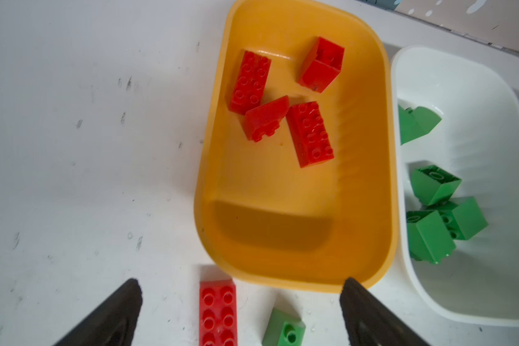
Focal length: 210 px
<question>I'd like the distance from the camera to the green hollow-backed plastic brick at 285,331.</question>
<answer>roughly 173 mm</answer>
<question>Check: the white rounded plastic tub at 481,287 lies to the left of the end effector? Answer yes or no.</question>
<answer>no</answer>
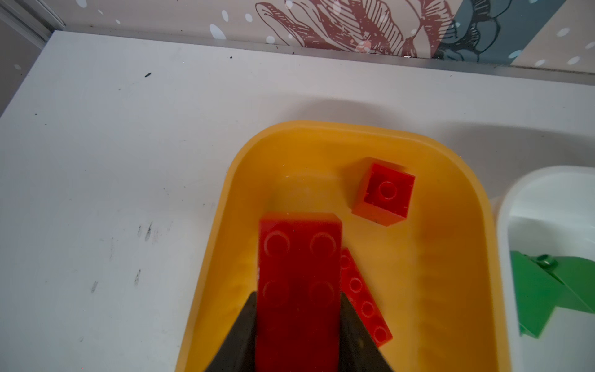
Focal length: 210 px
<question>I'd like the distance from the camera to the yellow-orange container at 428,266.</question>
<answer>roughly 158 mm</answer>
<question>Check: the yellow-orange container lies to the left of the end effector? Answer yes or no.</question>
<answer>no</answer>
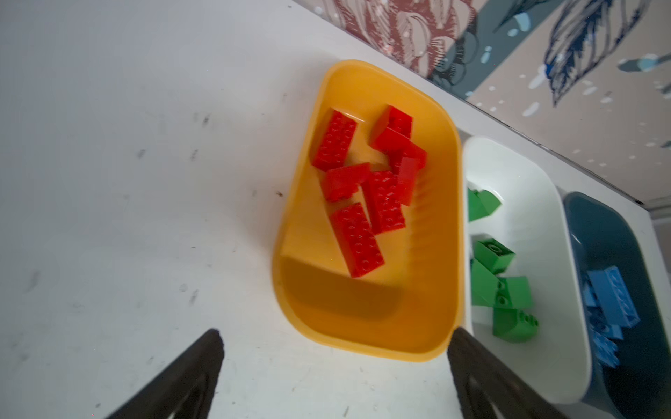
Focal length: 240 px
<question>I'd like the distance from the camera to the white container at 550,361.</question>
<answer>roughly 252 mm</answer>
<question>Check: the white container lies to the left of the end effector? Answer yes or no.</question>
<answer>no</answer>
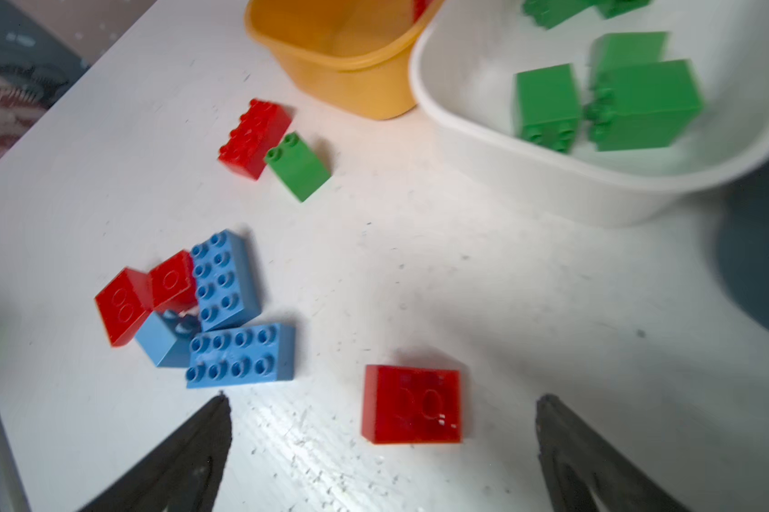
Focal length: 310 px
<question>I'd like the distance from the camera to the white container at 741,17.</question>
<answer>roughly 196 mm</answer>
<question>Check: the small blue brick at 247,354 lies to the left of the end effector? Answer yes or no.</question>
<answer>yes</answer>
